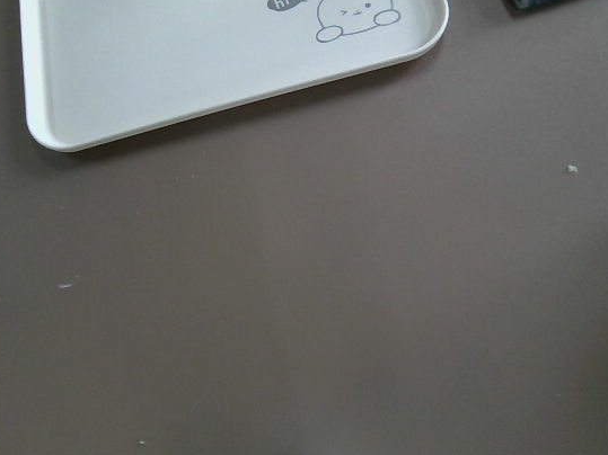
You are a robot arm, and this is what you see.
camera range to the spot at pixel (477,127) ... 0.340 metres.
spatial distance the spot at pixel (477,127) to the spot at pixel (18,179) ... 0.326 metres.
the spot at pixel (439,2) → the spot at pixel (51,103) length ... 0.290 metres.
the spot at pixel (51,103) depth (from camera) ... 0.392 metres.
